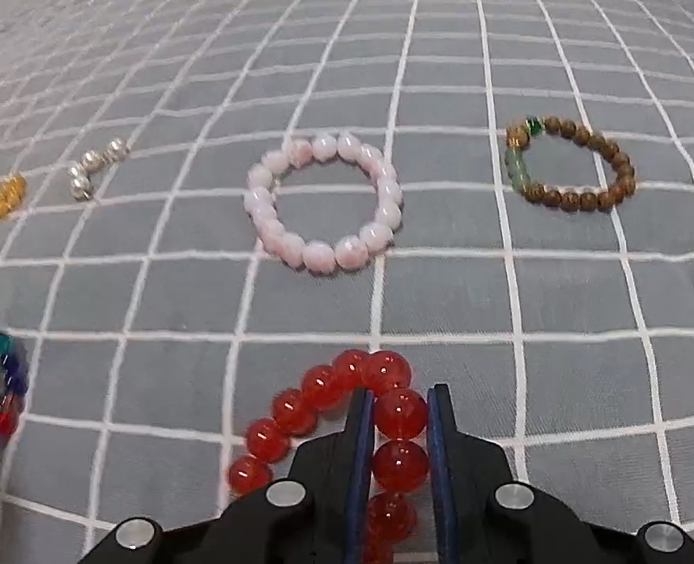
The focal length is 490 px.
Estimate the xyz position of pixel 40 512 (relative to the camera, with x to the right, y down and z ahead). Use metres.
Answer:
(-0.119, 0.085, 0.142)

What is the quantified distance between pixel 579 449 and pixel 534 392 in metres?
0.025

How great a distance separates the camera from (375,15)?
0.322 metres

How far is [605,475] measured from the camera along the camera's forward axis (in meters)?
0.130

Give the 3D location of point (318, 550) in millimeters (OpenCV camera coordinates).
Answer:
(-5, 40, 66)

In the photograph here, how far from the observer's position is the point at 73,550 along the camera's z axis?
0.134m

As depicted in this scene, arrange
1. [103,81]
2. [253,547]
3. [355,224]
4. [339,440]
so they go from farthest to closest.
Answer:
[103,81], [355,224], [339,440], [253,547]

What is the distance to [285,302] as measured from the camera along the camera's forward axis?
181 millimetres

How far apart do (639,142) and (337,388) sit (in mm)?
191

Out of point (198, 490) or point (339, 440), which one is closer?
point (339, 440)

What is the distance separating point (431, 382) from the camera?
15.7cm

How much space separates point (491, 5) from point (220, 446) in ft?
1.144

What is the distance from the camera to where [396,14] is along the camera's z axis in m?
0.321

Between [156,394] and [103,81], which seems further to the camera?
[103,81]

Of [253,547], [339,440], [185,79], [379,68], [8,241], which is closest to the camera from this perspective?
[253,547]

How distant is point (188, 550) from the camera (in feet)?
0.221

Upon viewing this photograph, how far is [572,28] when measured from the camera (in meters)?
0.289

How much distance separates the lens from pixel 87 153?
0.243 metres

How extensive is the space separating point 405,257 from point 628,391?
9.7cm

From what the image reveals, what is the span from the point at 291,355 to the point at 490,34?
0.252m

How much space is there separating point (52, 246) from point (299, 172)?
0.133 meters

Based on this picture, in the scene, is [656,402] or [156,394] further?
[156,394]

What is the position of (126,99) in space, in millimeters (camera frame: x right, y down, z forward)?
(-152, -122, 290)
